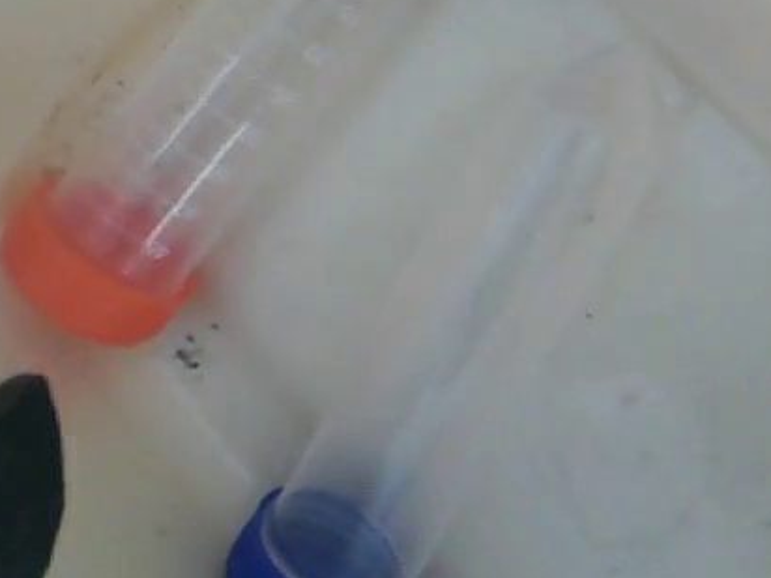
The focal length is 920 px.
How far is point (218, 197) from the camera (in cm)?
17.7
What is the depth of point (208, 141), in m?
0.175
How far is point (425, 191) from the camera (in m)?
0.178
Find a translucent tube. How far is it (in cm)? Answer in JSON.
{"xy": [105, 249], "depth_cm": 16.4}
